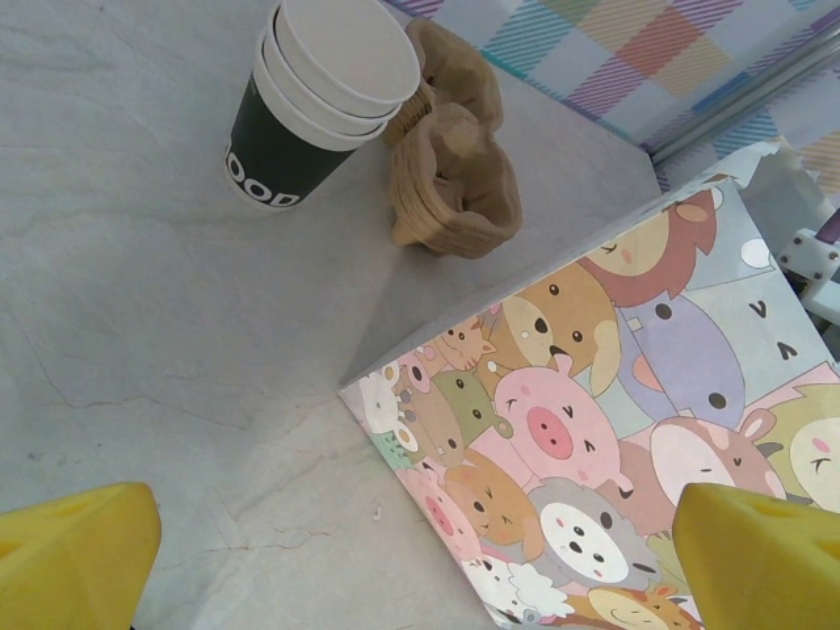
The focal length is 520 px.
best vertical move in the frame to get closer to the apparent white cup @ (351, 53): up
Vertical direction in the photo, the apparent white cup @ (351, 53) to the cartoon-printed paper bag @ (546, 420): down.
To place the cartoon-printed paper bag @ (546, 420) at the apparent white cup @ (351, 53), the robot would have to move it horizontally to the left in the image.
